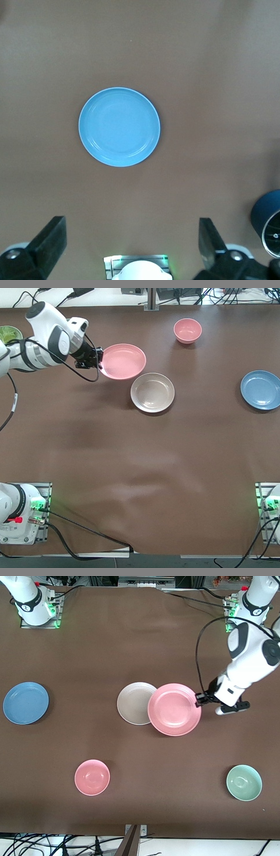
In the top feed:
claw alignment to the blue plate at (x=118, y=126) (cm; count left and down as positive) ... +6, -5
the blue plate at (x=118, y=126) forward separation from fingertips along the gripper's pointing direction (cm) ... 41
